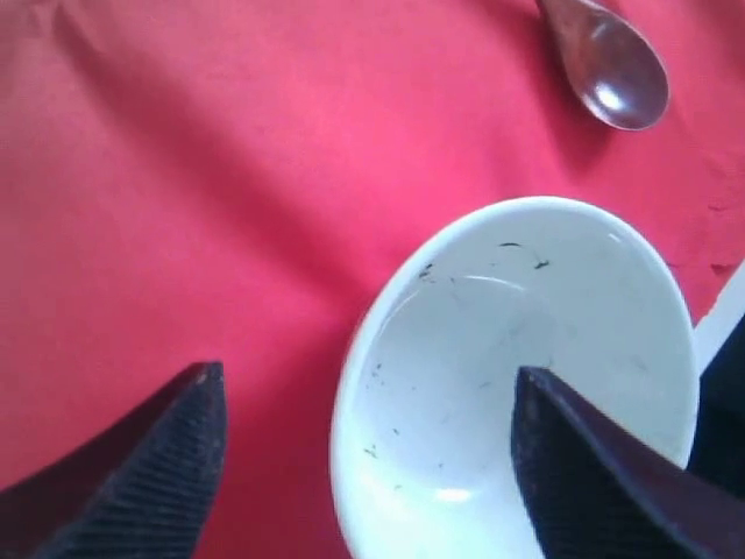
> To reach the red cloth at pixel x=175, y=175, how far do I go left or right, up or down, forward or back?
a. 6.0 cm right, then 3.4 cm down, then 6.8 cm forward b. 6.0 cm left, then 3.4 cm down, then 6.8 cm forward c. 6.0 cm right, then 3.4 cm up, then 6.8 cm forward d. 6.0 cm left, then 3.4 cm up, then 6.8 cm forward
d
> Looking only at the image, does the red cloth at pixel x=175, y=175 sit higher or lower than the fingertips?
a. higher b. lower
a
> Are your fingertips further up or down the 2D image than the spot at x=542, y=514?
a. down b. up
b
